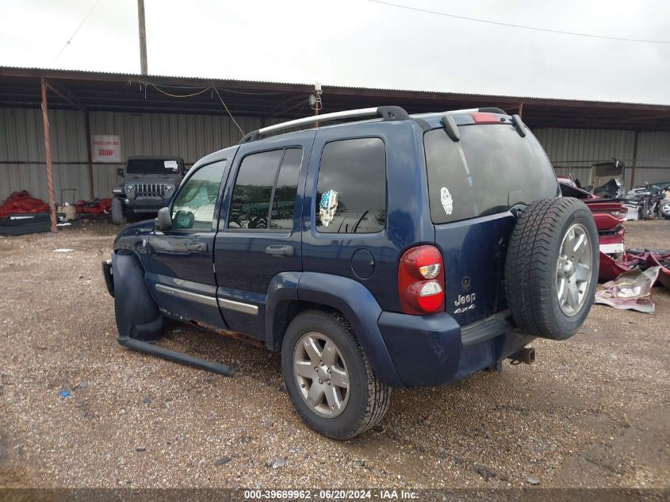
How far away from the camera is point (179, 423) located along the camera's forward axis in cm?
312

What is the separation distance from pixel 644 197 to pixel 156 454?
2062 cm

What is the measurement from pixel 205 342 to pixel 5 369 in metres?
1.62

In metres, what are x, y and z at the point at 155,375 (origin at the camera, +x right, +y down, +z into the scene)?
(-1.45, 1.01, 3.87)

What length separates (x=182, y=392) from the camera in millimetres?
3574

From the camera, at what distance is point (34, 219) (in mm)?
12781

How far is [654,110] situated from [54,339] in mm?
21363

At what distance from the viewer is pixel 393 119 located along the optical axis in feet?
8.80

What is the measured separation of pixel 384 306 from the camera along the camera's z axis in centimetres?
247

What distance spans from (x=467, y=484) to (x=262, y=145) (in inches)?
97.8

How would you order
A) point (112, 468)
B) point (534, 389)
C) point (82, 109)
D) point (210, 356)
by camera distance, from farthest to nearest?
point (82, 109), point (210, 356), point (534, 389), point (112, 468)

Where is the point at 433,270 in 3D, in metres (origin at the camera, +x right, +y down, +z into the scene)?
(0.49, 0.10, 2.37)

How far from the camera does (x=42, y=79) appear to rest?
497 inches

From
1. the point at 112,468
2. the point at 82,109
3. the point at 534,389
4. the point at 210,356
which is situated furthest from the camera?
the point at 82,109

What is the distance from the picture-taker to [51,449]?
2.85 metres

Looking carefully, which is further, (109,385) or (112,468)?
(109,385)

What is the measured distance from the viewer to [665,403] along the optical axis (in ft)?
11.0

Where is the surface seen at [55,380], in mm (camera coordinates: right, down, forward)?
(-2218, 1024, 3787)

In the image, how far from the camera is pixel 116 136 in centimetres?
1878

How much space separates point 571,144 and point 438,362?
25996 millimetres

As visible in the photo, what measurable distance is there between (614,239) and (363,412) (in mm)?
6044

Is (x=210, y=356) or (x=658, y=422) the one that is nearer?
(x=658, y=422)

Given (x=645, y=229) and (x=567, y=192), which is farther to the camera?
(x=645, y=229)
